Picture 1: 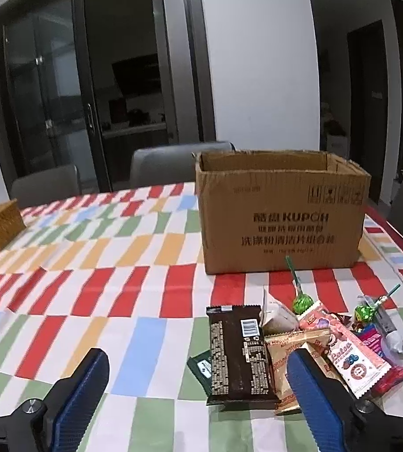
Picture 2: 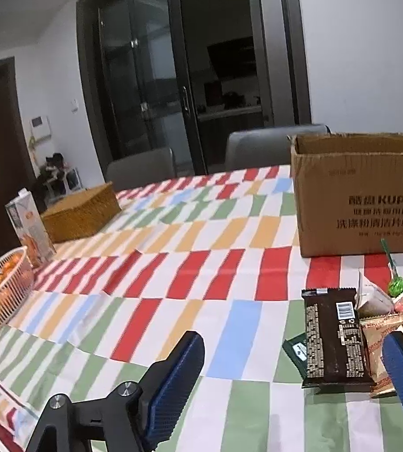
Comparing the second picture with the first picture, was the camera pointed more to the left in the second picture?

yes

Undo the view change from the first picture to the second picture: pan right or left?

right

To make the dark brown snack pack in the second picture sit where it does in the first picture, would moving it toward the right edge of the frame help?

no

